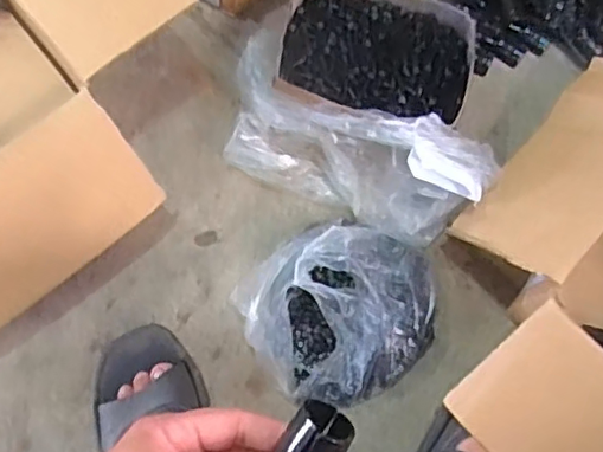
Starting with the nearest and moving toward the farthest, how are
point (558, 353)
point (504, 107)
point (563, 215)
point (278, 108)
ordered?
point (558, 353) < point (563, 215) < point (278, 108) < point (504, 107)

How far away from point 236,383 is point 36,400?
0.203 metres

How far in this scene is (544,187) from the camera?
69.9 cm

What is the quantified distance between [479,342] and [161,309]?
331 mm

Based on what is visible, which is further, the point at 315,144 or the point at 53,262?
the point at 315,144

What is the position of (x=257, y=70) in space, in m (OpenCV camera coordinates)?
(-0.047, -0.167, 0.745)

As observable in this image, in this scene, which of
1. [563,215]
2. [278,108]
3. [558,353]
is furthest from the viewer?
[278,108]

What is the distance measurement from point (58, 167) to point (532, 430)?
0.479 meters

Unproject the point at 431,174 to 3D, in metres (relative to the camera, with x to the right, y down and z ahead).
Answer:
(0.126, -0.050, 0.683)

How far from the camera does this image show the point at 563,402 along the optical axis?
0.609 meters

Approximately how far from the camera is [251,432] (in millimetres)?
386

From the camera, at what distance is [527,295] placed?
2.271 feet

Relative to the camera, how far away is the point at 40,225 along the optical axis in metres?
0.624

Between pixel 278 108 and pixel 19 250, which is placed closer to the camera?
pixel 19 250

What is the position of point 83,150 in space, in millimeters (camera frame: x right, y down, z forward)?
(-198, -68, 622)

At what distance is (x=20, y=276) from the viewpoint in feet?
2.075

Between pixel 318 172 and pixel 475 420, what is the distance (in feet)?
0.997

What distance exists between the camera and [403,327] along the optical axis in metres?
0.686

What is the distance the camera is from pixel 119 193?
0.653m

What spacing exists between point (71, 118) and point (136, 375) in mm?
253

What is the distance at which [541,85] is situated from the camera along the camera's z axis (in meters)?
0.841

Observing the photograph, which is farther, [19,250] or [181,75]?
[181,75]

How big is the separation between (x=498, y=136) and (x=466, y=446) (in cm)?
35.6
